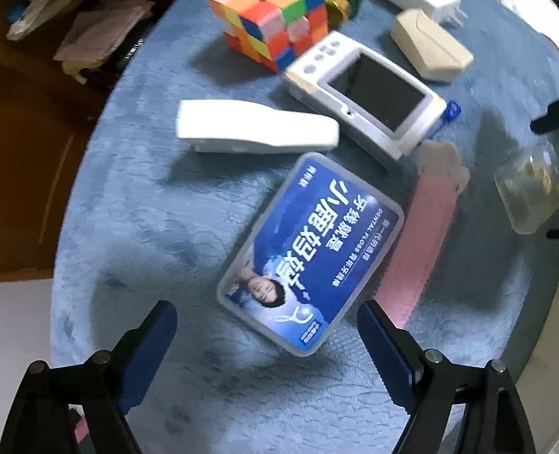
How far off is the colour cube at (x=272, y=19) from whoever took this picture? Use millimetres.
106
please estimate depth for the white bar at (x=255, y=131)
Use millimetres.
114
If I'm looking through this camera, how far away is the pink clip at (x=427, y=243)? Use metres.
0.115
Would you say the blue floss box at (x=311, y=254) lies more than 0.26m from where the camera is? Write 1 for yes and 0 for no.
0
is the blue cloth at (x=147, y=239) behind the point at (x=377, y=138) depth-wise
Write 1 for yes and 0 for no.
1
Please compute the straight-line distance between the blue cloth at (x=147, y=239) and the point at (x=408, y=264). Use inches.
6.3
